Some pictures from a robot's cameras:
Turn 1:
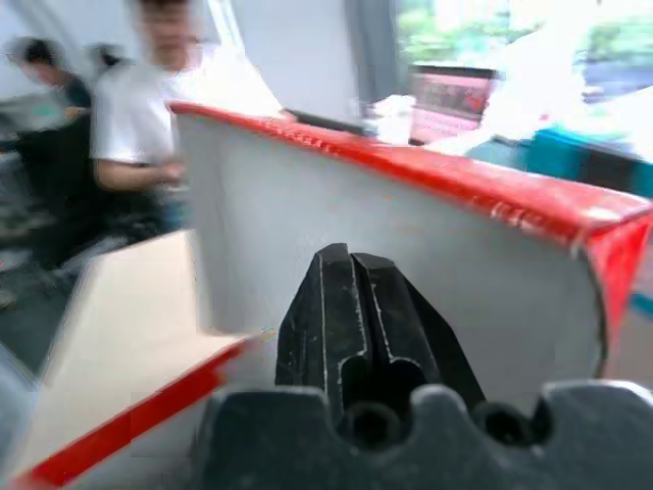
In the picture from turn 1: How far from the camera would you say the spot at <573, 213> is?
~7.6 centimeters
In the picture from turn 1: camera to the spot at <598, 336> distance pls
~8.5 centimeters
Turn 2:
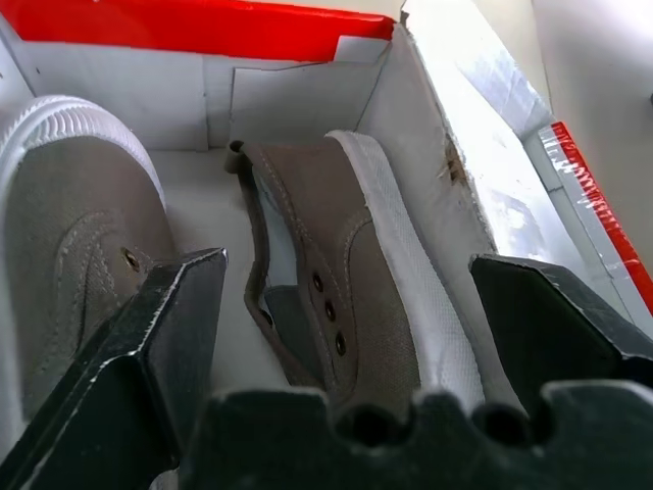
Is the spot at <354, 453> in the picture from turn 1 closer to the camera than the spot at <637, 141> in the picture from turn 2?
yes
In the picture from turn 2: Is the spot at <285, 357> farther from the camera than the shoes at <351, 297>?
yes
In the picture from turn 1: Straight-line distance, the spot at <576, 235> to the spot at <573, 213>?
~0.5 centimeters
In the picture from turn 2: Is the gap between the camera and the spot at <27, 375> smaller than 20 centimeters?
yes
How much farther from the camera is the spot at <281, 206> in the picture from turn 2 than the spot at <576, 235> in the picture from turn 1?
7.4 centimeters
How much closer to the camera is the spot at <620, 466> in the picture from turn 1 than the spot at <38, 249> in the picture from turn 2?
5.1 centimeters
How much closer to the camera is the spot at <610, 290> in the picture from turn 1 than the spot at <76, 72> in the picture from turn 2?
5.9 centimeters
